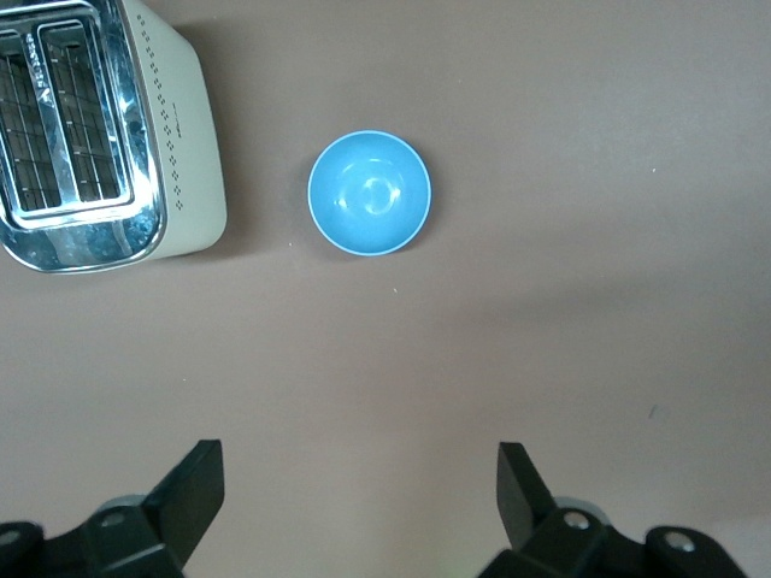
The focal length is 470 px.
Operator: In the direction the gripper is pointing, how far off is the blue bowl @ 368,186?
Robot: The fingertips would come level with the blue bowl @ 368,186 after a forward move of 401 mm.
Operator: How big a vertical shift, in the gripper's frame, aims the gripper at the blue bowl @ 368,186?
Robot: Aligning the fingers with the blue bowl @ 368,186, as seen in the wrist camera, takes a vertical move of 155 mm up.
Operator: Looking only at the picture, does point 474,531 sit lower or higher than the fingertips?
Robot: In the picture, point 474,531 appears lower than the fingertips.
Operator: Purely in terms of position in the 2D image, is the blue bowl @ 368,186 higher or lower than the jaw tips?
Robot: The blue bowl @ 368,186 is higher in the 2D image.
